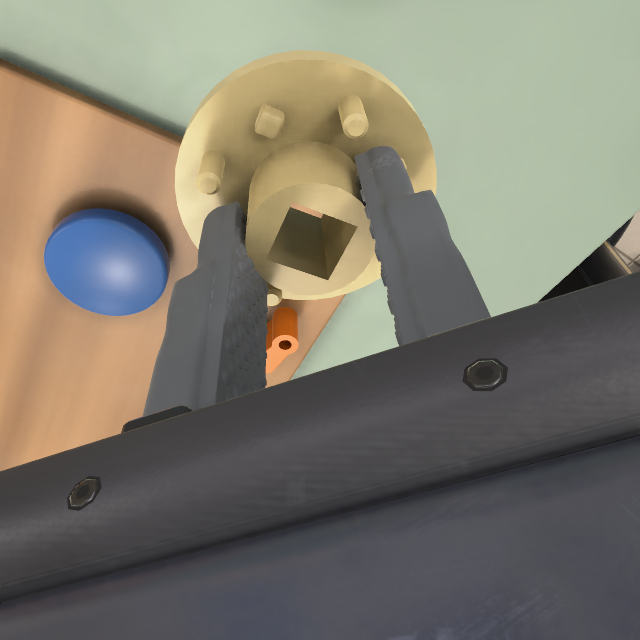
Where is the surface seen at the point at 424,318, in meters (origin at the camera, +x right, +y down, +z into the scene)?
(0.016, 0.000, 0.090)

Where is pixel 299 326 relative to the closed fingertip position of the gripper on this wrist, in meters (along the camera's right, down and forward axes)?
(-0.009, 0.033, 0.171)

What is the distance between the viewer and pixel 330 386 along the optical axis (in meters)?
0.069

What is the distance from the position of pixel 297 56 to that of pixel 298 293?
0.189 ft

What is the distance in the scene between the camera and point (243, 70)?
140 millimetres

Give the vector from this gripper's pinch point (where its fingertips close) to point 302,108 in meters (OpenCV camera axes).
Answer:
(-0.001, -0.023, -0.011)

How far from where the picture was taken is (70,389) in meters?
0.347

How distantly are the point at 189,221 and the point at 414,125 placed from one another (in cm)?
6.7

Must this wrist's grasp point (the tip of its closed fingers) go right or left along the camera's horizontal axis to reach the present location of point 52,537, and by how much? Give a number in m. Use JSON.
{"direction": "left", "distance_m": 0.028}

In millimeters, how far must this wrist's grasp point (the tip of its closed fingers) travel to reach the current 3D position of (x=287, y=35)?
121

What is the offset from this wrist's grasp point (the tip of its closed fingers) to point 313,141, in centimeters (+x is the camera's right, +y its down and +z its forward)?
(0.1, -1.7, -0.5)

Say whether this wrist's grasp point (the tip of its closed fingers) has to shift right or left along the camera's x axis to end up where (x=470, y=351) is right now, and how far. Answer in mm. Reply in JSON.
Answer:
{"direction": "right", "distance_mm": 20}

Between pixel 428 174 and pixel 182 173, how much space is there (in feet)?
0.218

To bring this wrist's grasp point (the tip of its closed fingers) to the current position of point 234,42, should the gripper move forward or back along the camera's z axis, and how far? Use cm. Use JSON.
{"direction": "forward", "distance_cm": 8.3}

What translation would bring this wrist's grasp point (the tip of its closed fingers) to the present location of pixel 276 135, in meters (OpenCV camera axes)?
(-0.008, -0.016, -0.013)

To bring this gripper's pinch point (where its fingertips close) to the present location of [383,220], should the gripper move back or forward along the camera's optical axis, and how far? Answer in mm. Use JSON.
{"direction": "back", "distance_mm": 37}

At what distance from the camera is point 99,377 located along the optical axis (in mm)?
342

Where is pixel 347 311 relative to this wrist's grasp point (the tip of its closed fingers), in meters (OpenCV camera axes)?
(0.019, 0.025, 0.177)

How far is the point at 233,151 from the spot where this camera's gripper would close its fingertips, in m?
0.025

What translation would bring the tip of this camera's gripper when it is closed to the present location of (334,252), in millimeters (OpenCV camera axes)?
(7, 12, -4)
